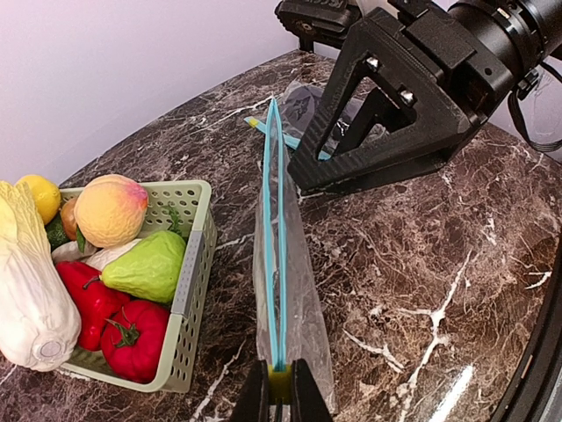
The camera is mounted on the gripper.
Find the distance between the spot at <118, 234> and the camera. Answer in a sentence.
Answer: The image puts the spot at <118, 234> at a depth of 0.265m.
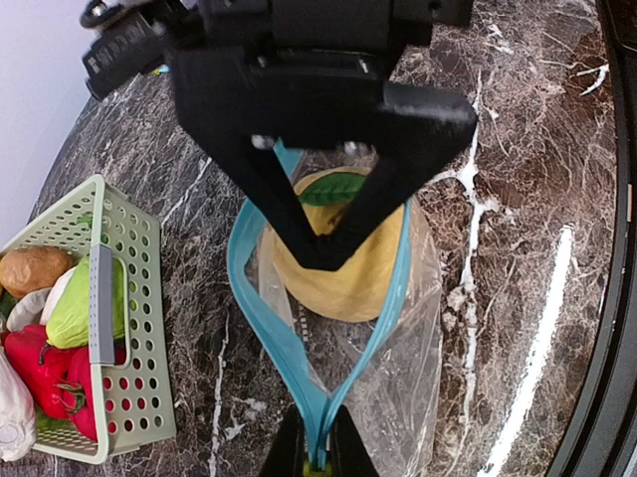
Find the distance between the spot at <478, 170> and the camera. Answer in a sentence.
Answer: The image puts the spot at <478, 170> at a depth of 0.210m.
